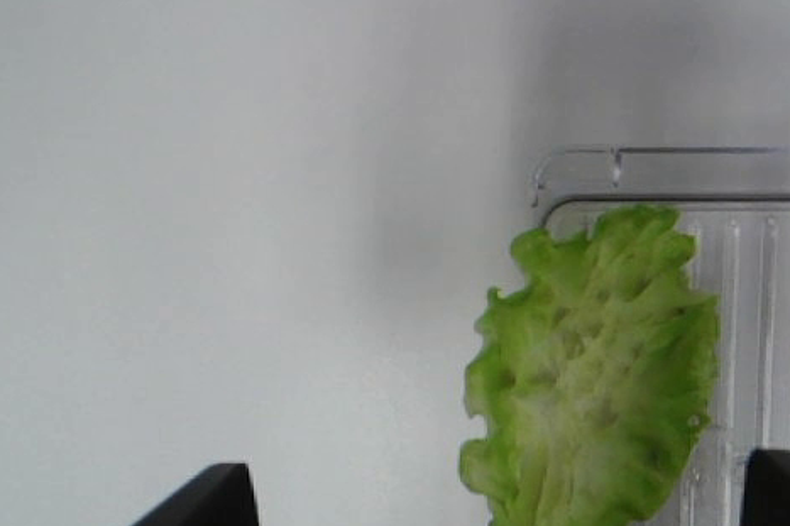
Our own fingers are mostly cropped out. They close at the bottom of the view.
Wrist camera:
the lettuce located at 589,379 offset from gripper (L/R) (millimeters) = 27 to the right
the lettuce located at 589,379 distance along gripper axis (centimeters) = 9.5
